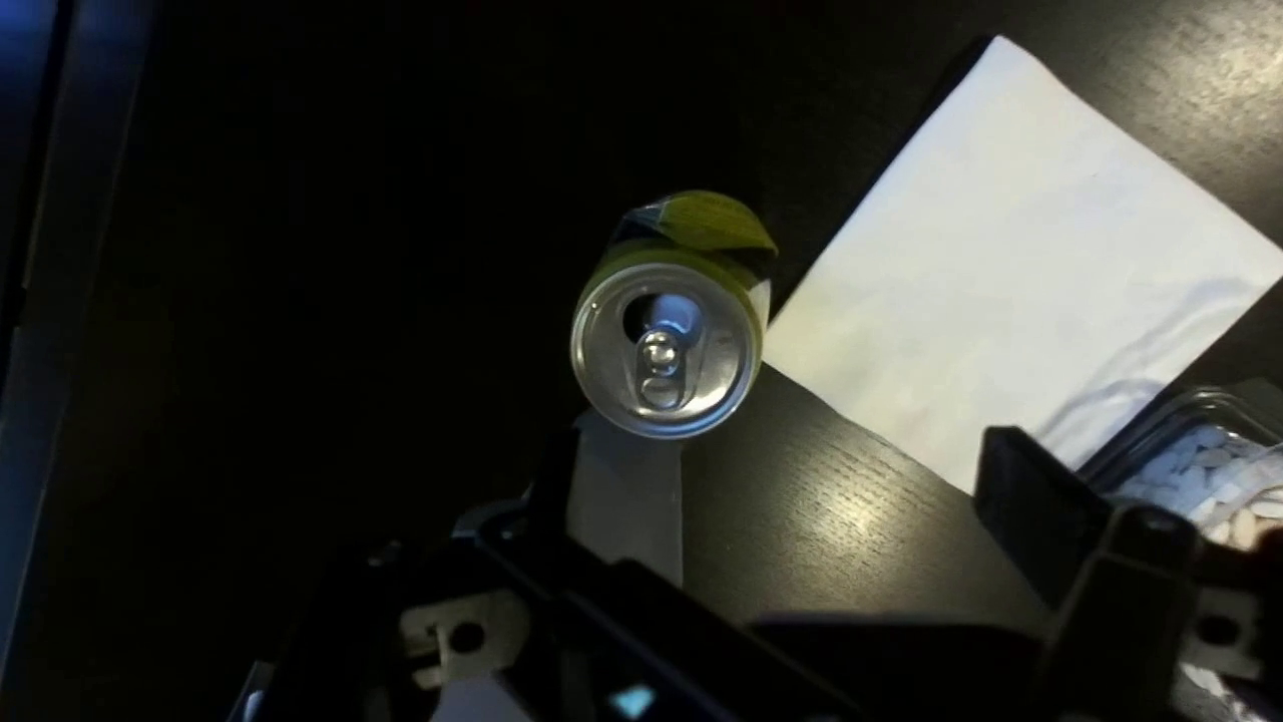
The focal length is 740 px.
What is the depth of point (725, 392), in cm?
22.9
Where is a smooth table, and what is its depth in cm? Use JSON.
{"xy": [852, 522], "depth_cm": 38.8}
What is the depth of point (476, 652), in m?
0.116
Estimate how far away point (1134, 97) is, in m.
0.295
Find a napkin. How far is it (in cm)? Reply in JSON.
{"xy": [1002, 266], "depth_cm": 32.6}
